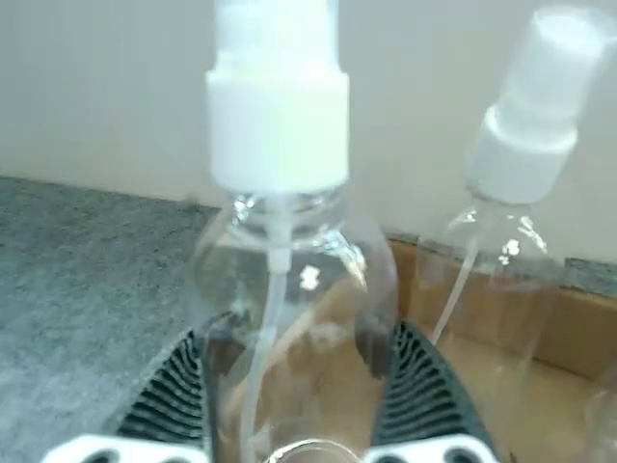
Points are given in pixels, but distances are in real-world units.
Measured point to point, point x=195, y=183 and point x=134, y=351 are 15.7 cm apart.
The distance from point x=418, y=153 to point x=54, y=56 is 27.3 cm.
A string stretched from point x=7, y=257 to point x=578, y=422 would measure 33.5 cm.
Comparing point x=34, y=76 with point x=578, y=422, the nearer to the camera is point x=578, y=422.
Relative to point x=134, y=351, point x=195, y=183 is further back by 12.3 cm.
Point x=54, y=56 lies at roughly 31.9 cm from the camera.
